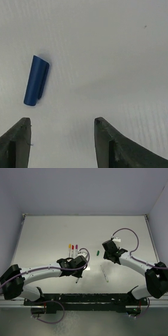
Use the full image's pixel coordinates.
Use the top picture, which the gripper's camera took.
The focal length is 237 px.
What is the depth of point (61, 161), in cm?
21.5
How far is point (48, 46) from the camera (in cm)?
19.8
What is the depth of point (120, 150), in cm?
9.1
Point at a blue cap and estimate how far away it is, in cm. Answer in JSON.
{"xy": [36, 79], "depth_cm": 19.5}
